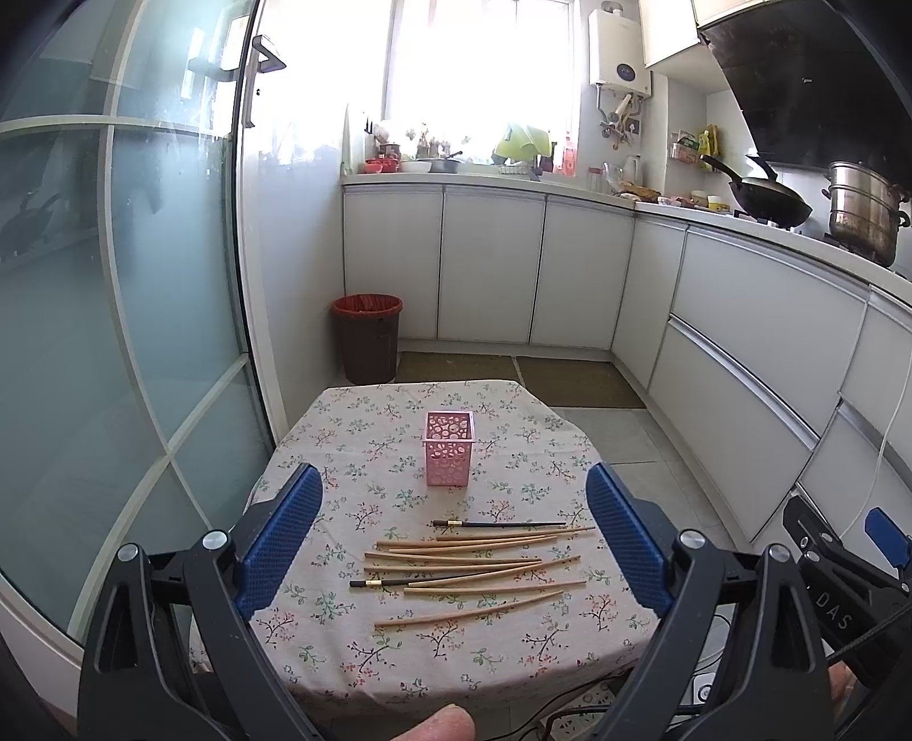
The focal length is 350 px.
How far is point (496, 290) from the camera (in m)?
1.41
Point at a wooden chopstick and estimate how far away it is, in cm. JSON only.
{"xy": [549, 595], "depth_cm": 37.4}
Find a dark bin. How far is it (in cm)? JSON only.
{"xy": [365, 320], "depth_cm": 116.5}
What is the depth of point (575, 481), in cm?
57.0
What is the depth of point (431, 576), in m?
0.40
